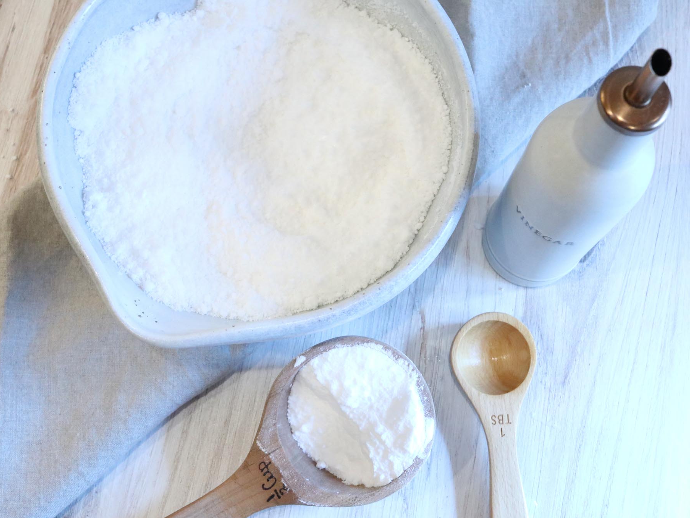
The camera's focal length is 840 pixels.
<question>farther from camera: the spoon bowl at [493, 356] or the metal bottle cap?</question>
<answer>The spoon bowl</answer>
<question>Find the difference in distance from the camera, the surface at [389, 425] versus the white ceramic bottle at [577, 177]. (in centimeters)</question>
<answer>6.3 cm</answer>
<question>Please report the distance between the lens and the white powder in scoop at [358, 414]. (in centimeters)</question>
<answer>45.6 cm</answer>
